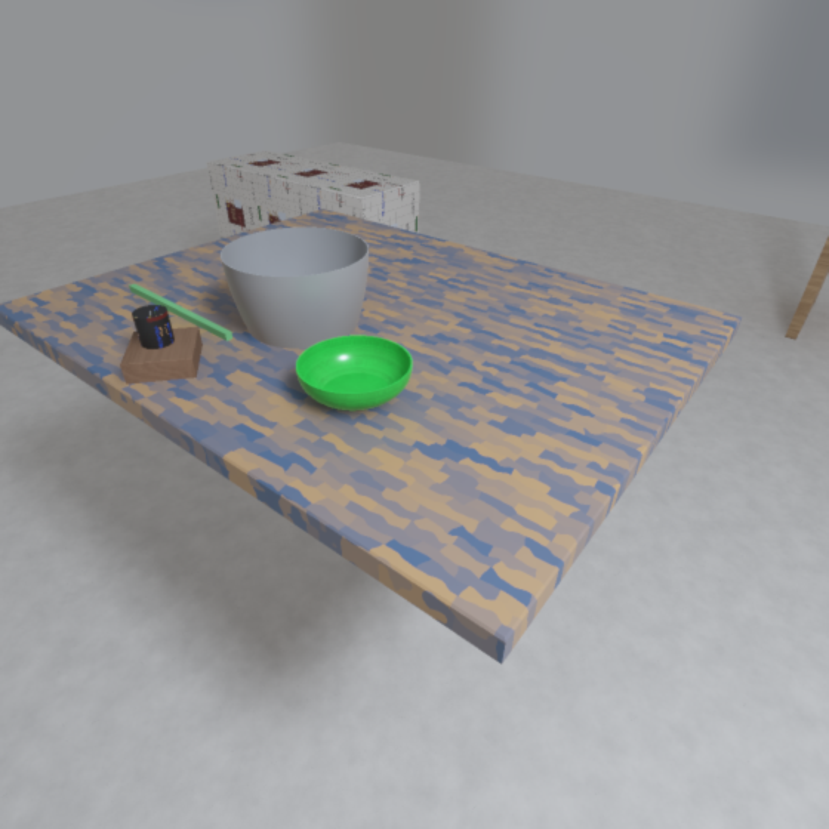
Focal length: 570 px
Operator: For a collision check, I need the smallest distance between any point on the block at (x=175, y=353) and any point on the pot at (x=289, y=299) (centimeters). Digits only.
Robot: 5.2
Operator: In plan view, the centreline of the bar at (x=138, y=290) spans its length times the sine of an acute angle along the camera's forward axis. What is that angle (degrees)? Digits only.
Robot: 40
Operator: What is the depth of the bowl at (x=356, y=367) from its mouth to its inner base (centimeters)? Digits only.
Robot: 3.5
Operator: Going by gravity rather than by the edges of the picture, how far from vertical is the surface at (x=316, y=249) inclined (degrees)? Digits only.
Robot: 7
